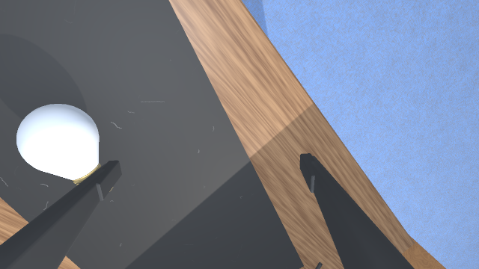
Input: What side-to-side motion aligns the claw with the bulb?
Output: left: 11.5cm
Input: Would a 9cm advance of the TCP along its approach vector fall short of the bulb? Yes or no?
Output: no
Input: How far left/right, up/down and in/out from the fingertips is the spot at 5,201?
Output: left: 20.4cm, down: 8.7cm and forward: 9.5cm
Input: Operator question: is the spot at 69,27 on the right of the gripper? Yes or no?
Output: no
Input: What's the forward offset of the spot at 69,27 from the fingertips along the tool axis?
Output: roughly 11.0cm
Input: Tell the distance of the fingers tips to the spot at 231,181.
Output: roughly 17.4cm
